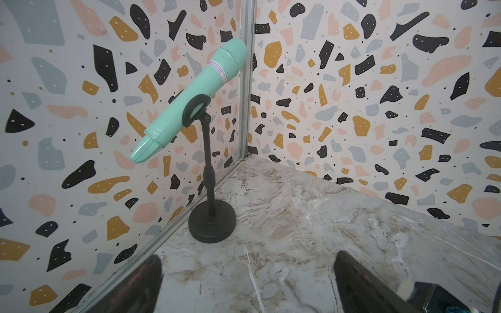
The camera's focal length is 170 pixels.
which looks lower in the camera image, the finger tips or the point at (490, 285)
the point at (490, 285)
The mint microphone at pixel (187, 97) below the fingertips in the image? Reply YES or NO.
NO
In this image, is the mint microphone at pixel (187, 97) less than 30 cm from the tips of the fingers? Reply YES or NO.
YES
